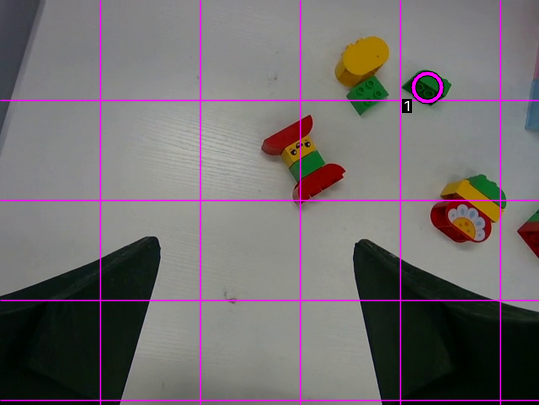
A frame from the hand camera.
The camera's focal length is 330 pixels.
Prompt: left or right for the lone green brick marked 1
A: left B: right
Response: B

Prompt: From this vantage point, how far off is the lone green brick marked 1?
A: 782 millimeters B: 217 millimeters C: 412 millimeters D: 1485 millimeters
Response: C

